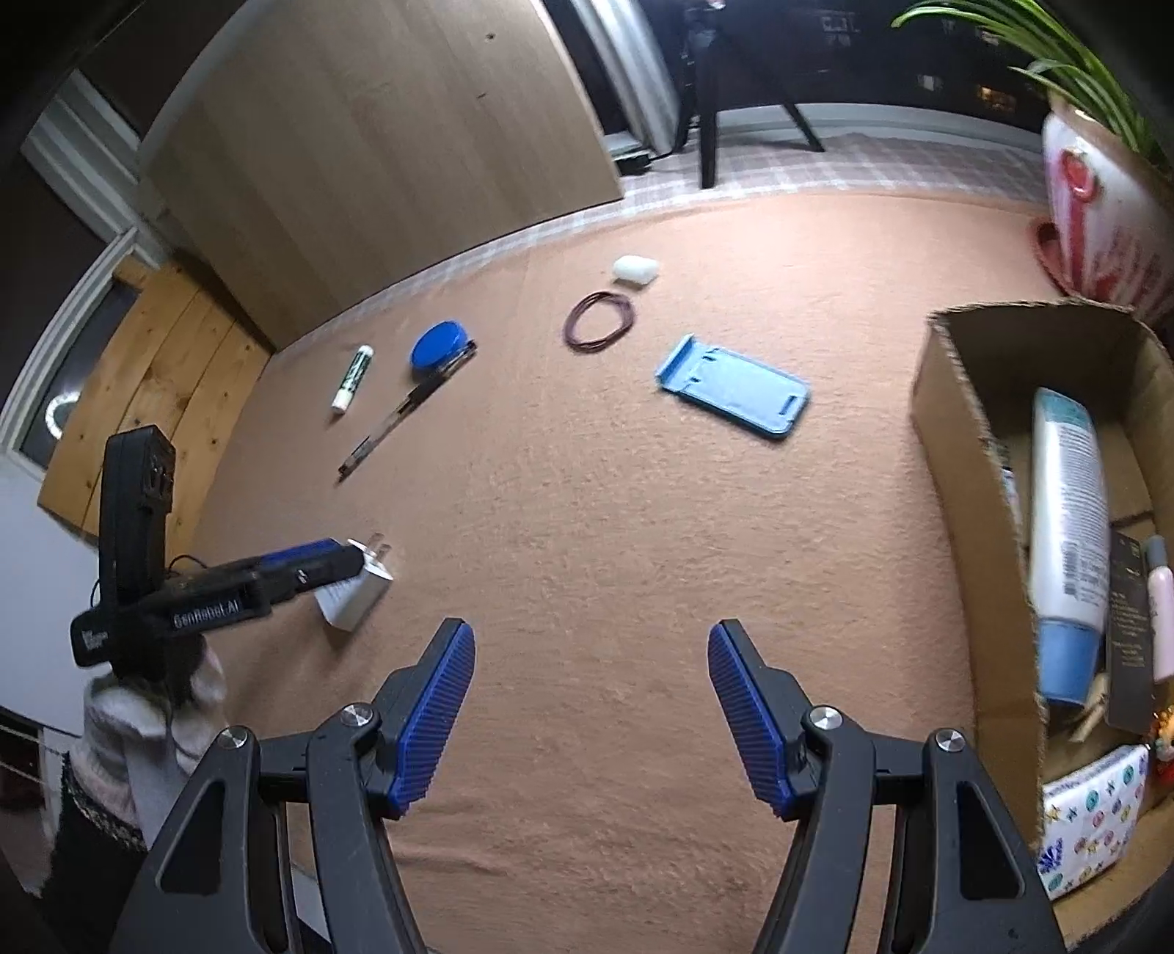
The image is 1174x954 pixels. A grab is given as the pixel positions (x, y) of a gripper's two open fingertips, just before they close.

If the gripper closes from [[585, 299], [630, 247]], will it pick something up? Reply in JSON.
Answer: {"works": false, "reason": "misses"}

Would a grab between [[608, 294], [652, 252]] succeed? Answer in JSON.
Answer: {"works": true}

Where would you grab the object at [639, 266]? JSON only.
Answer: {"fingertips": [[617, 302], [651, 250]]}

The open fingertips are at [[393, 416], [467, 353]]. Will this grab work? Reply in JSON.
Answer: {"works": false, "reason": "slips"}

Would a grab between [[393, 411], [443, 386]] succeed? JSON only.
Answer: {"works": false, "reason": "slips"}

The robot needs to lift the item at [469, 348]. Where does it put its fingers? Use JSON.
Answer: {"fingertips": [[415, 382], [475, 329]]}

